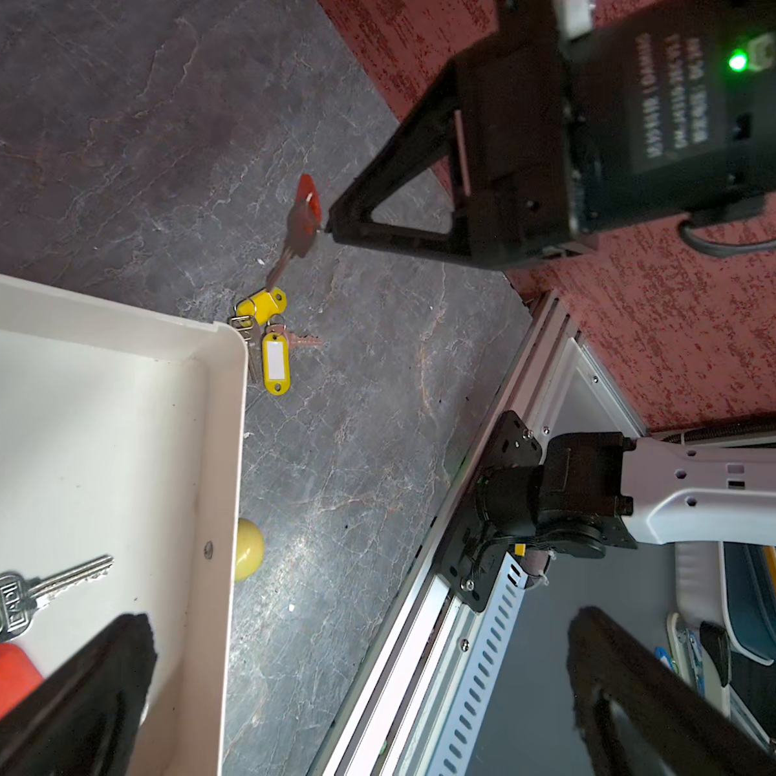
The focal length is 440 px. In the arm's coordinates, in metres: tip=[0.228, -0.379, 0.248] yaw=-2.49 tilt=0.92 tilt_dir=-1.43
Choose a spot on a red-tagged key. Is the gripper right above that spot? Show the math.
Red-tagged key: at (3, 683)
Spot straight below the gripper: (187, 572)
Error right in the picture ≈ -0.068 m
Error up in the picture ≈ -0.036 m
Picture right, in the arm's axes = (cos(yaw), sin(yaw)) = (cos(-2.49), sin(-2.49)) = (-0.795, -0.606)
Picture up, in the arm's axes = (-sin(yaw), cos(yaw)) = (0.606, -0.795)
Move = error right × picture right + error up × picture up = -0.068 × (-0.795, -0.606) + (-0.036) × (0.606, -0.795) = (0.032, 0.070) m
Goal = tip + move = (0.228, -0.379) + (0.032, 0.070) = (0.260, -0.309) m
Distance to move = √(0.032² + 0.070²) = 0.077 m
Lined up (within 0.02 m)? 0.077 ≥ 0.02, so no
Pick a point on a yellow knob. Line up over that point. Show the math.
Yellow knob: at (249, 553)
Spot straight below the gripper: (187, 572)
Error right in the picture ≈ 0.022 m
Error up in the picture ≈ 0.009 m
Picture right, in the arm's axes = (cos(yaw), sin(yaw)) = (cos(-2.49), sin(-2.49)) = (-0.795, -0.606)
Picture up, in the arm's axes = (-sin(yaw), cos(yaw)) = (0.606, -0.795)
Move = error right × picture right + error up × picture up = 0.022 × (-0.795, -0.606) + 0.009 × (0.606, -0.795) = (-0.012, -0.020) m
Goal = tip + move = (0.228, -0.379) + (-0.012, -0.020) = (0.216, -0.399) m
Distance to move = √((-0.012)² + (-0.020)²) = 0.023 m
Already lined up (within 0.02 m)? 0.023 ≥ 0.02, so no
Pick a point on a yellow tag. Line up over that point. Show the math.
Yellow tag: at (275, 348)
Spot straight below the gripper: (187, 572)
Error right in the picture ≈ 0.069 m
Error up in the picture ≈ 0.153 m
Picture right, in the arm's axes = (cos(yaw), sin(yaw)) = (cos(-2.49), sin(-2.49)) = (-0.795, -0.606)
Picture up, in the arm's axes = (-sin(yaw), cos(yaw)) = (0.606, -0.795)
Move = error right × picture right + error up × picture up = 0.069 × (-0.795, -0.606) + 0.153 × (0.606, -0.795) = (0.038, -0.163) m
Goal = tip + move = (0.228, -0.379) + (0.038, -0.163) = (0.266, -0.542) m
Distance to move = √(0.038² + (-0.163)²) = 0.167 m
Already lined up (within 0.02 m)? 0.167 ≥ 0.02, so no
